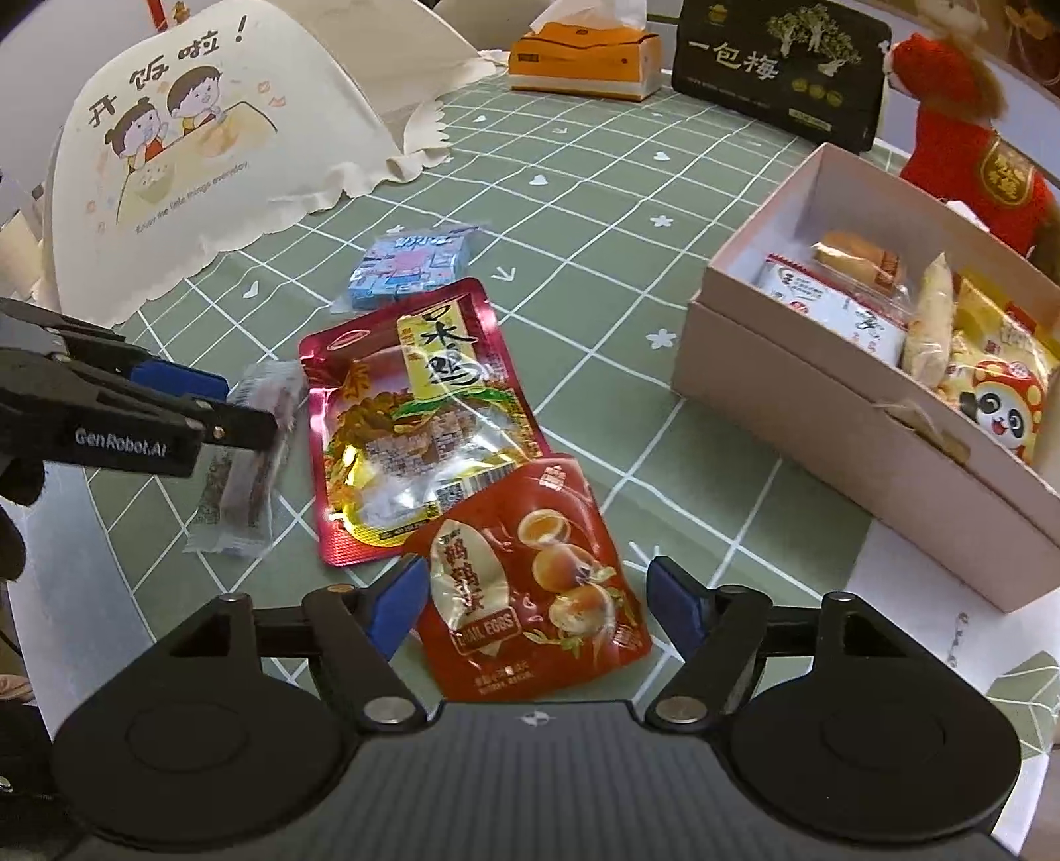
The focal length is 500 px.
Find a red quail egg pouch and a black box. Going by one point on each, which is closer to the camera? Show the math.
Red quail egg pouch: at (530, 583), depth ≈ 15.1 cm
Black box: at (782, 67), depth ≈ 33.5 cm
Comparison: 15.1 < 33.5
Closer to the camera: red quail egg pouch
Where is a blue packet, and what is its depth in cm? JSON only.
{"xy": [411, 264], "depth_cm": 25.4}
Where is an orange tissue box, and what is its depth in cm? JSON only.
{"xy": [583, 56], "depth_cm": 39.0}
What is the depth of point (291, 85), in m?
0.296
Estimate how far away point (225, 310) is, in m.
0.277
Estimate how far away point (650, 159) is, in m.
0.336
